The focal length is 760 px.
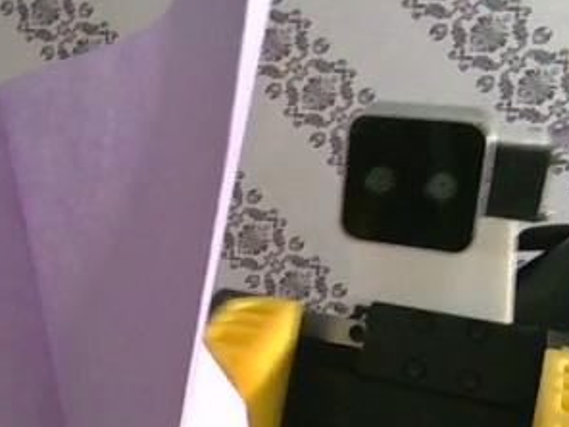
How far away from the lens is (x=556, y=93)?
68.7cm

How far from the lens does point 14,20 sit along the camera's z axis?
28.28 inches

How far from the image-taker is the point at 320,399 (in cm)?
24.4

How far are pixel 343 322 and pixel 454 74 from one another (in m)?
0.483

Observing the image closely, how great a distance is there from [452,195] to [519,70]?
1.596 feet

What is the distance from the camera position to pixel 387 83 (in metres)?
0.698

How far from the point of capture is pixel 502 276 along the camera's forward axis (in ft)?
0.791

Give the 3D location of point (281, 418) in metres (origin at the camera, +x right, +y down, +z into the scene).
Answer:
(-0.001, 0.065, 0.240)

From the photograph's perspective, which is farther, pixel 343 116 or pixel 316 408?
pixel 343 116

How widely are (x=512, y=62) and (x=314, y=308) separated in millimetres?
273

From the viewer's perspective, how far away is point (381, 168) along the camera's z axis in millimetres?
241

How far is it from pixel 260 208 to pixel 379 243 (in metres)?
0.476

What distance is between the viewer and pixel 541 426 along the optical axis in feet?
0.559

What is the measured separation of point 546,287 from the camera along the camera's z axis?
306 millimetres

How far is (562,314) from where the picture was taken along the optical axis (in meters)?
0.300

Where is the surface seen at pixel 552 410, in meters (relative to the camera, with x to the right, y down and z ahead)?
(0.058, 0.044, 0.176)

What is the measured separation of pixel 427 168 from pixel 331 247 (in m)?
0.484

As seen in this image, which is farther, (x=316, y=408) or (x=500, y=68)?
(x=500, y=68)

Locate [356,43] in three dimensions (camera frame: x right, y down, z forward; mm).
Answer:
(60, -148, 695)
